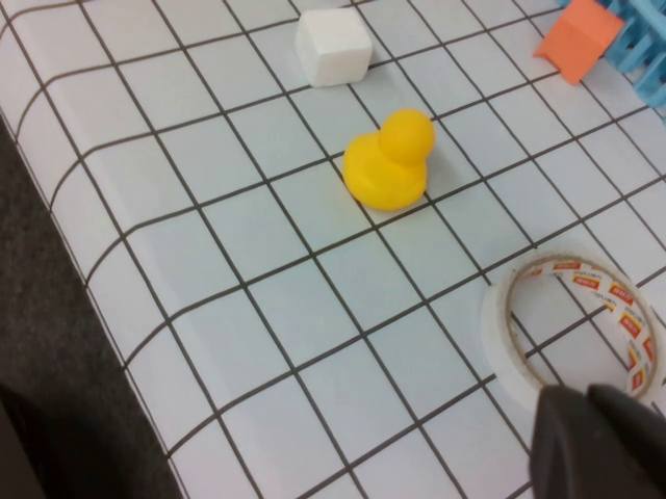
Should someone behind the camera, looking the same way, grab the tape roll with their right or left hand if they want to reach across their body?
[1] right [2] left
[2] left
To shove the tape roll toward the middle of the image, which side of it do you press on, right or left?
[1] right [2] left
[1] right
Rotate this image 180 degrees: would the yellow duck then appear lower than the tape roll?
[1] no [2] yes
[2] yes
